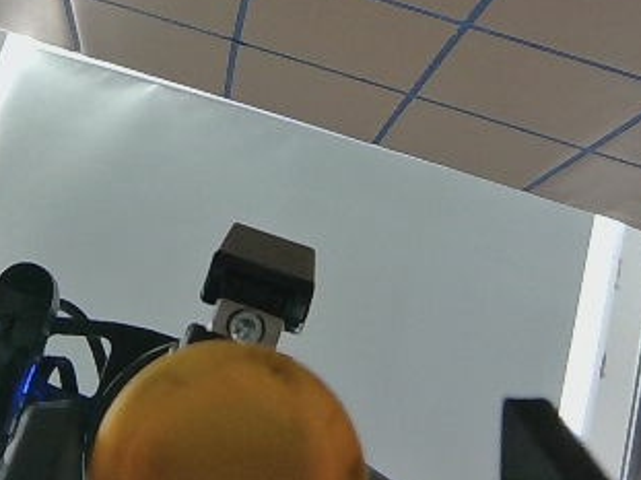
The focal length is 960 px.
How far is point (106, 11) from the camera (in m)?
1.31
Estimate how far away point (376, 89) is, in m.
1.28
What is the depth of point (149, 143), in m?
2.37
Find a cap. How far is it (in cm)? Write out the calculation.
Position in the image: (225, 476)
Edge pixels: (89, 467), (365, 467)
Size in pixels = 365 - 89 = 276 px
Real size ≈ 4.4 cm
Depth = focal length * real size / size in pixels = 960 * 4.4 / 276 = 15.3 cm
